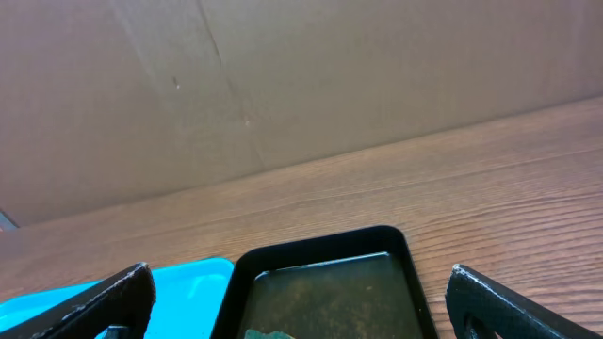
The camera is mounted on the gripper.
(1) I'm trying to tell which is farther from the camera, pixel (x=431, y=299) or pixel (x=556, y=103).
[1] pixel (x=431, y=299)
[2] pixel (x=556, y=103)
Solution: [2]
(2) Find the distance between pixel (x=556, y=103) and pixel (x=175, y=185).
[1] 0.519m
[2] 1.155m
[3] 1.722m
[4] 0.774m
Solution: [4]
(3) From this vantage point, how far off is pixel (x=418, y=230)?
[1] 0.367m
[2] 0.688m
Solution: [1]
